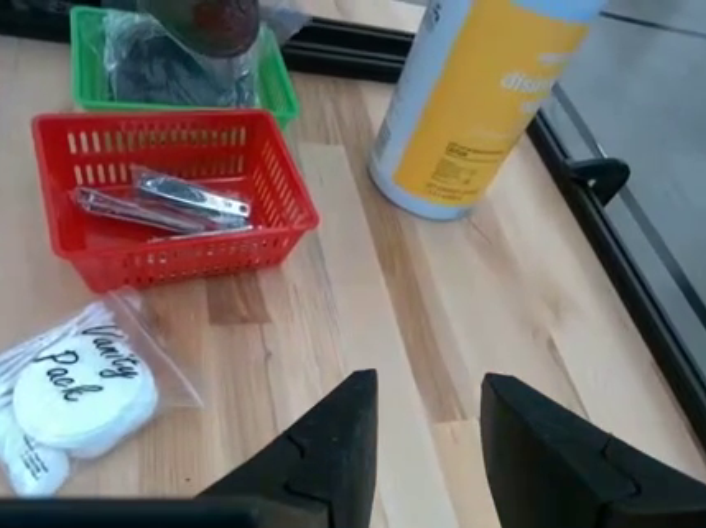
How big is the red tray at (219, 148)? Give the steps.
Real size: about 15.3 cm
Edges: (44, 206), (299, 173)
Size in the image = sqrt((299 - 44)^2 + (206 - 173)^2) = 257 px
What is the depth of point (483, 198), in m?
0.51
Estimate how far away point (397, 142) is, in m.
0.43
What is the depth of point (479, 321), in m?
0.42
